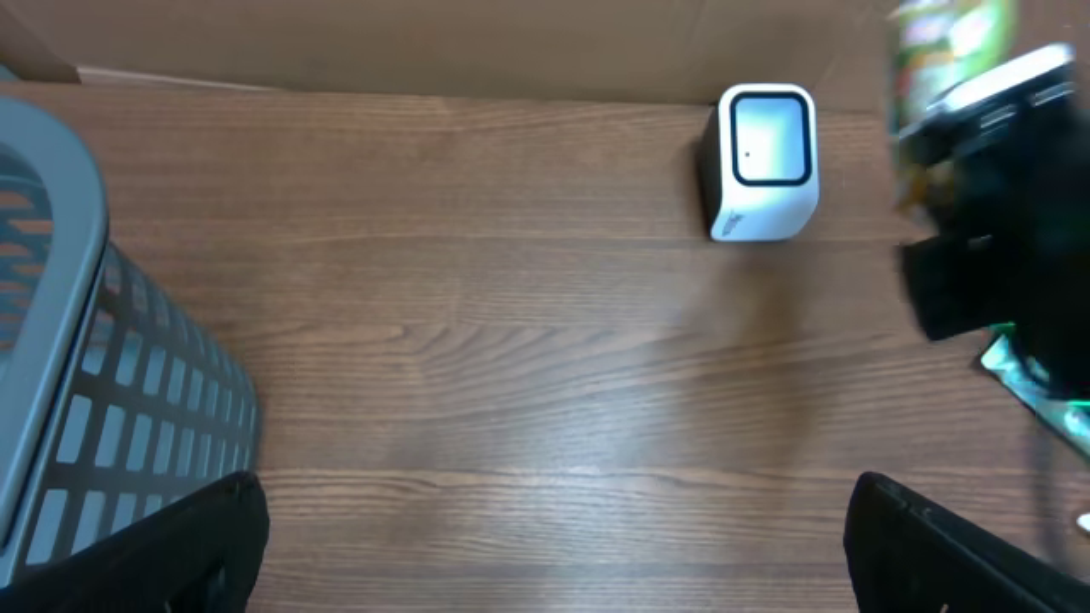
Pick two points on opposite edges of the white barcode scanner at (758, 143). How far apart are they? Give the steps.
True span ≈ 14.0 cm
Opposite edges: (758, 84), (758, 240)
Span in the image = 240 − 84 = 156 px
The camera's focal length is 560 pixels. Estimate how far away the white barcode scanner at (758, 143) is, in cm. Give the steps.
Distance = focal length × true span / span in the image = 560 × 14.0 / 156 = 50.3 cm
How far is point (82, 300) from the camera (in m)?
0.192
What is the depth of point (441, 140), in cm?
55.7
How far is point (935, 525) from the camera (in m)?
0.072
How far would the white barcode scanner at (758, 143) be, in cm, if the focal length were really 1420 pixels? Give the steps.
Distance = focal length × true span / span in the image = 1420 × 14.0 / 156 = 127.4 cm
